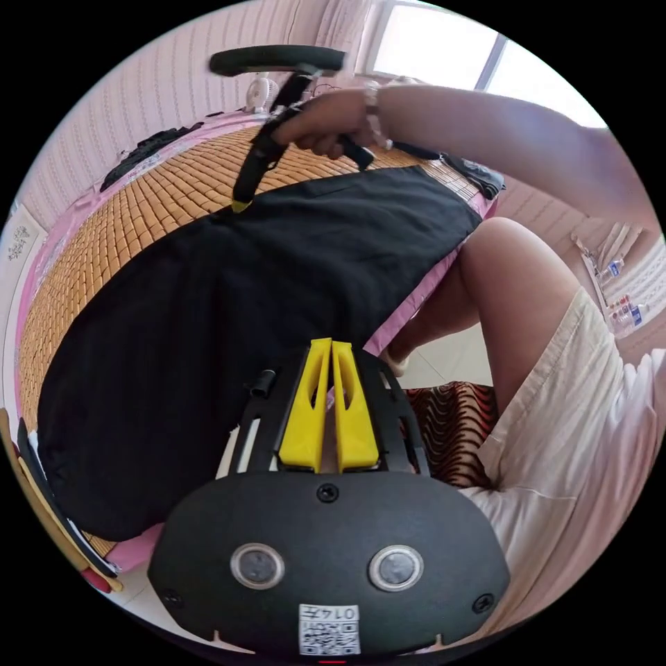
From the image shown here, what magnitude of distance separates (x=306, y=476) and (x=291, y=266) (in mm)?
219

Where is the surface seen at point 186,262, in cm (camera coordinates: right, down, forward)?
(-18.7, -9.7, 19.4)

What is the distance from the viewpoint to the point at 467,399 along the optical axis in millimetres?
221

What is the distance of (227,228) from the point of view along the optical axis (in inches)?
9.02

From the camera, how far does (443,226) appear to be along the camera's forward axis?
31.9cm

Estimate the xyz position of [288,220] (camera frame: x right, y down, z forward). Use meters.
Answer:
(-0.067, -0.174, 0.250)

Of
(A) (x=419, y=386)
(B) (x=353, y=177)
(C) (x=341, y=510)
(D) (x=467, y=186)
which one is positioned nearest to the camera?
(C) (x=341, y=510)

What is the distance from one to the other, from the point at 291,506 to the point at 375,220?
345mm

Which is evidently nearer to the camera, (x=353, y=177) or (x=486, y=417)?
(x=486, y=417)

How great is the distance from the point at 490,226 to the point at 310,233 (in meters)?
0.339

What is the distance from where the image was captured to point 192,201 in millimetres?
265

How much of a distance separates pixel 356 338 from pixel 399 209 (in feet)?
0.900

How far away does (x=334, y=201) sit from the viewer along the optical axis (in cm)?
28.3

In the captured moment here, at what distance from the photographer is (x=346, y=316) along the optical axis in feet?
0.710

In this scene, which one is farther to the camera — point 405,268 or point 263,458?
point 405,268

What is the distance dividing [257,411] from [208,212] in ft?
1.170

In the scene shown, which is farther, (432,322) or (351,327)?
(432,322)

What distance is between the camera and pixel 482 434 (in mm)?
196

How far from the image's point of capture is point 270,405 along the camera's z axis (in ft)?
0.253

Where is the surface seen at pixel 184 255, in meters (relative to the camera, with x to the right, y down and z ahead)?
(-0.197, -0.110, 0.198)

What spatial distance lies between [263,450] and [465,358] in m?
1.116

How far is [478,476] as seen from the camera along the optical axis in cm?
17.3

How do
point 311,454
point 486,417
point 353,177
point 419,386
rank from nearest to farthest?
point 311,454 < point 486,417 < point 353,177 < point 419,386
